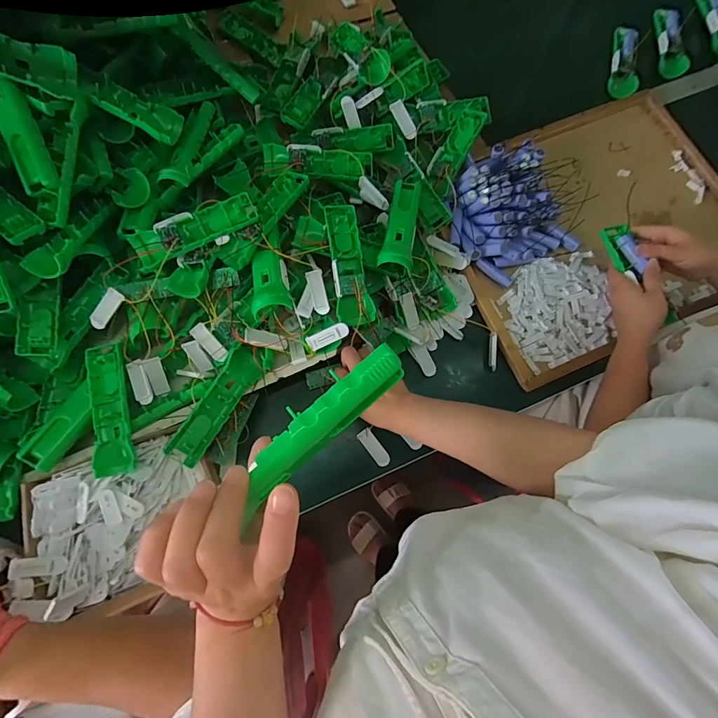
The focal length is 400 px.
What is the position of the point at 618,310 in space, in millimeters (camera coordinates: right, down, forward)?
(336, -62, 520)

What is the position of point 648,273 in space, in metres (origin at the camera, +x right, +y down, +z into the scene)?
(0.357, -0.105, 0.498)

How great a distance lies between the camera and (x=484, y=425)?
0.391 meters

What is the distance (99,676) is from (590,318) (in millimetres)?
696

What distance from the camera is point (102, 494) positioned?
18.52 inches

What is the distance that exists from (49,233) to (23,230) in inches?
1.50

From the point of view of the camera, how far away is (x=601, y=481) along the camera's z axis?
0.902 ft

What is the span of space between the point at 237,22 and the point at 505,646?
845 millimetres

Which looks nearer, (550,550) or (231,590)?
(231,590)

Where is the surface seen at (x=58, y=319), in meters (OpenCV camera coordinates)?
(-0.367, -0.048, 0.492)

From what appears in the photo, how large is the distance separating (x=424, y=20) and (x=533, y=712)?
1.129 metres

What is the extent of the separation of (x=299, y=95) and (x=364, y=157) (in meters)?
0.144

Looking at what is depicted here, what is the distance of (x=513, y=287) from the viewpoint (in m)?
0.601

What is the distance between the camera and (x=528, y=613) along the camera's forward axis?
215mm

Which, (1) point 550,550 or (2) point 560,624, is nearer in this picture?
(2) point 560,624

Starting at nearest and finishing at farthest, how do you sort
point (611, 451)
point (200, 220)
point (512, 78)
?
point (611, 451) < point (200, 220) < point (512, 78)

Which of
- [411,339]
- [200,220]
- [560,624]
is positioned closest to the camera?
[560,624]

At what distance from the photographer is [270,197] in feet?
1.753

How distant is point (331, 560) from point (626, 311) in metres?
0.989

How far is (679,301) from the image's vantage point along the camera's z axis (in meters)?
0.562

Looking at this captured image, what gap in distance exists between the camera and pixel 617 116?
0.603 m

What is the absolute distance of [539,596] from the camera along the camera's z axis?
229 mm

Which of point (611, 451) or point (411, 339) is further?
point (411, 339)
